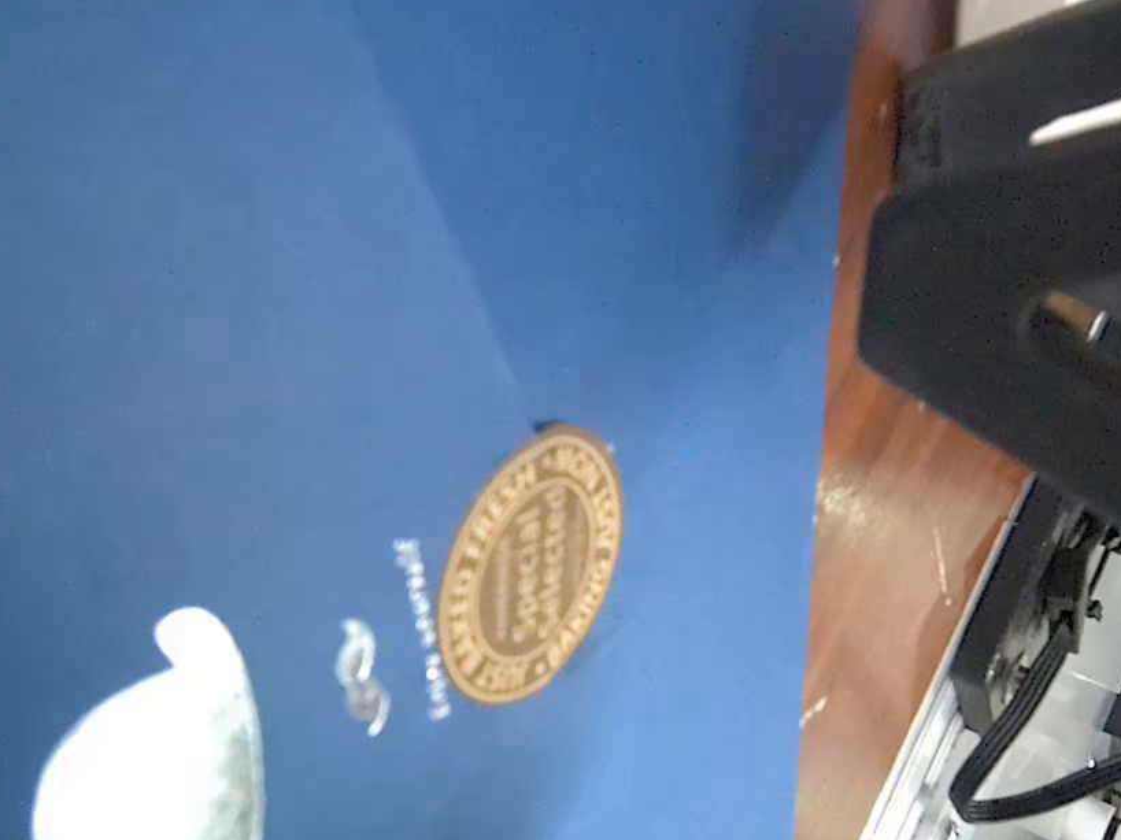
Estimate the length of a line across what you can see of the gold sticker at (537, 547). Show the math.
Real span ≈ 2.7 cm
Opposite edges: (476, 702), (585, 430)
Span in pixels = √((585 − 476)² + (702 − 430)²) = 293 px
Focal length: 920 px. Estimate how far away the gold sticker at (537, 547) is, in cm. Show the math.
Distance = focal length × real span / span in pixels = 920 × 2.7 / 293 = 8.5 cm
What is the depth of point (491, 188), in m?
0.070
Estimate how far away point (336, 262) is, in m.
0.061
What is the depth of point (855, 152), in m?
0.117
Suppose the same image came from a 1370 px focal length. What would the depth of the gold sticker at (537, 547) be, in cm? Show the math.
Distance = focal length × real span / span in pixels = 1370 × 2.7 / 293 = 12.6 cm
